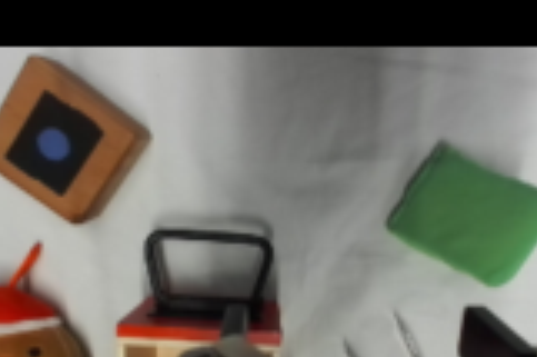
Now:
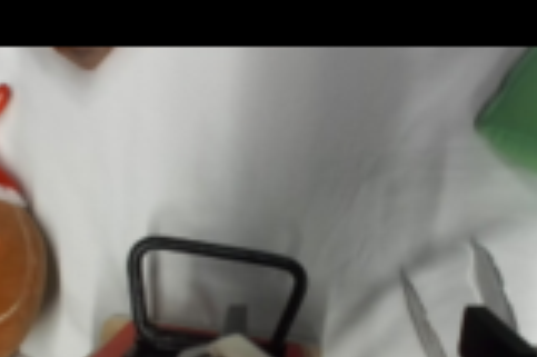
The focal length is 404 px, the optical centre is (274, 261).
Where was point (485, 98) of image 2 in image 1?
[394, 207]
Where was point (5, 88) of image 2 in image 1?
[37, 244]
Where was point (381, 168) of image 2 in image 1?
[319, 266]
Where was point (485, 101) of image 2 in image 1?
[394, 209]
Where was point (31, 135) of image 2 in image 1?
[57, 270]
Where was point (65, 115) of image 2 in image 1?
[78, 253]
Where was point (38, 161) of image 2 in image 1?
[64, 287]
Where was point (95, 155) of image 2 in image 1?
[104, 279]
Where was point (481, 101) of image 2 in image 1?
[392, 210]
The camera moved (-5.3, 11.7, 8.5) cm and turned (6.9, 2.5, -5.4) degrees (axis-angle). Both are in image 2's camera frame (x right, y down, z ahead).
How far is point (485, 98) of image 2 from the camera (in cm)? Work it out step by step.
Same point in image 1: (394, 207)
Lens distortion: small
Corrected for the turn = (394, 207) rotated by (-6.9, -2.5, 5.4) degrees = (376, 267)
Shift in y = 267 - 98 = 169 px
Pixels from centre = 267 - 261 = 6 px
Depth = (focal length · move down - pixels from centre · move ahead) / shift = (404 · 11.7 - 6 · 8.5) / 169 = (4726.8 - 51) / 169 = 4675.8 / 169 = 27.7 cm
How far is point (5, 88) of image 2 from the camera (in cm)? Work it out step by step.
Same point in image 1: (37, 244)
Lens distortion: small
Corrected for the turn = (37, 244) rotated by (-6.9, -2.5, 5.4) degrees = (13, 269)
Shift in y = 269 - 88 = 181 px
Pixels from centre = 269 - 261 = 8 px
Depth = (focal length · move down - pixels from centre · move ahead) / shift = (404 · 11.7 - 8 · 8.5) / 181 = (4726.8 - 68) / 181 = 4658.8 / 181 = 25.7 cm
